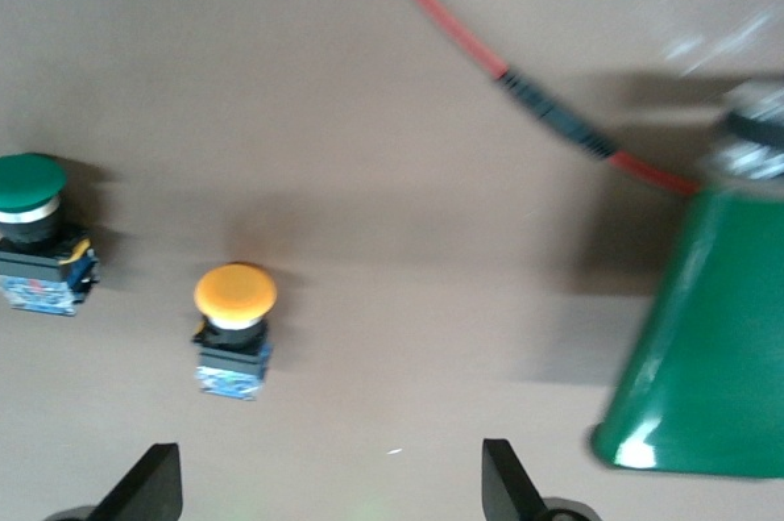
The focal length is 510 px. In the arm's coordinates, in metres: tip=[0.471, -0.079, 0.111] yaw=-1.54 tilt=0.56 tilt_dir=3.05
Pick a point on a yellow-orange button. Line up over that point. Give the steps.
Yellow-orange button: at (235, 294)
Spot straight below the gripper: (361, 239)
Gap right in the image ≈ -0.063 m
Gap up in the image ≈ -0.019 m
Image right, in the arm's axes = (cos(yaw), sin(yaw)) = (cos(-1.54), sin(-1.54)) = (0.031, -1.000)
Image up, in the arm's axes = (-sin(yaw), cos(yaw)) = (1.000, 0.031)
Move = gap right * image right + gap up * image up = -0.063 * (0.031, -1.000) + (-0.019) * (1.000, 0.031) = (-0.021, 0.062) m
Target = tip + move = (0.471, -0.079) + (-0.021, 0.062) = (0.450, -0.017) m
Length of the move = sqrt((-0.021)^2 + 0.062^2) = 0.065 m
Lined up before moving (within 0.02 m)? 0.065 >= 0.02, so no
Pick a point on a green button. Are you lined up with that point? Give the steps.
Green button: at (12, 182)
Spot straight below the gripper: (361, 239)
Gap right in the image ≈ -0.154 m
Gap up in the image ≈ 0.043 m
Image right, in the arm's axes = (cos(yaw), sin(yaw)) = (cos(-1.54), sin(-1.54)) = (0.031, -1.000)
Image up, in the arm's axes = (-sin(yaw), cos(yaw)) = (1.000, 0.031)
Move = gap right * image right + gap up * image up = -0.154 * (0.031, -1.000) + 0.043 * (1.000, 0.031) = (0.038, 0.155) m
Target = tip + move = (0.471, -0.079) + (0.038, 0.155) = (0.509, 0.076) m
Length of the move = sqrt(0.038^2 + 0.155^2) = 0.160 m
Lined up (within 0.02 m)? 0.160 >= 0.02, so no
